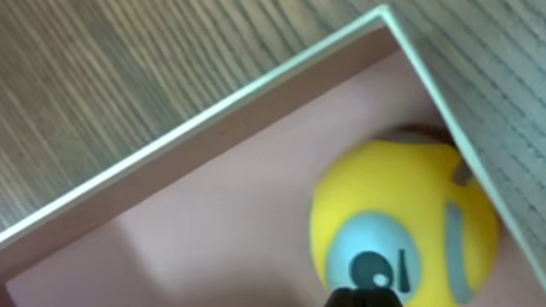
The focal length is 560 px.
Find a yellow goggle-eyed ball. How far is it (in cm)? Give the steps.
Position in the image: (403, 215)
Opposite edges: (316, 187), (494, 256)
Apparent size = √((494 - 316)² + (256 - 187)²) = 191 px
Physical size ≈ 5.4 cm
Distance from the camera = focal length · physical size / apparent size = 560 · 5.4 / 191 = 15.8 cm
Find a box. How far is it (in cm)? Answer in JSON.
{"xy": [161, 258], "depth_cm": 21.5}
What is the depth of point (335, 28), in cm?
20.3
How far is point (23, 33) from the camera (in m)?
0.219
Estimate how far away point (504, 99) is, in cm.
19.7
